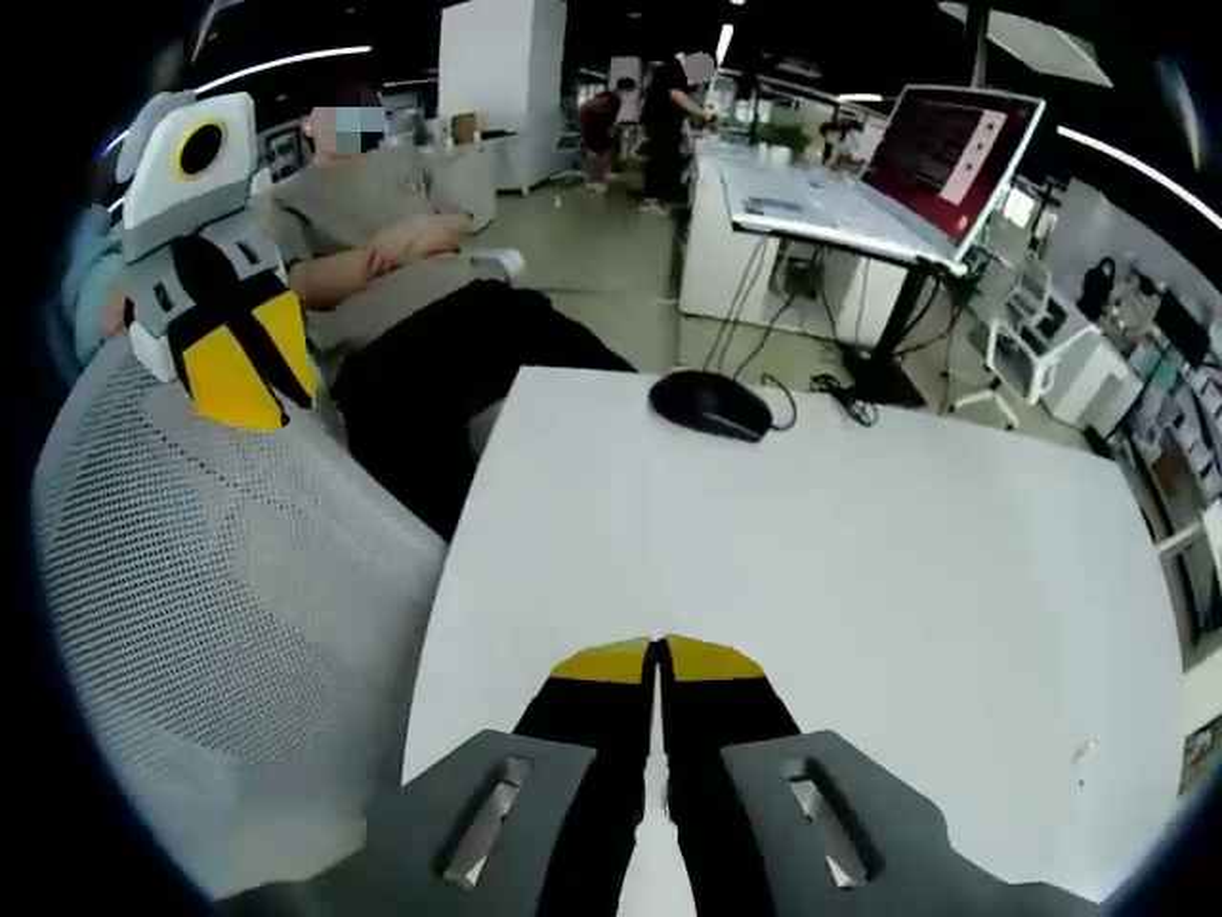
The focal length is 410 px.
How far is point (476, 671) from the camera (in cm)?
21.6
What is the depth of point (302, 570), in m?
0.173
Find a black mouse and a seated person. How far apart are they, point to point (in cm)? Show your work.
Black mouse: at (711, 405), depth ~ 34.6 cm
Seated person: at (411, 239), depth ~ 64.5 cm
Gap across the image ~ 66.6 cm
Depth gap = 64.5 - 34.6 = 29.9 cm
Distance = sqrt(gap across the image**2 + depth gap**2) = sqrt(66.6**2 + 29.9**2) = 73.0 cm
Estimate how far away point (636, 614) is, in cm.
25.1
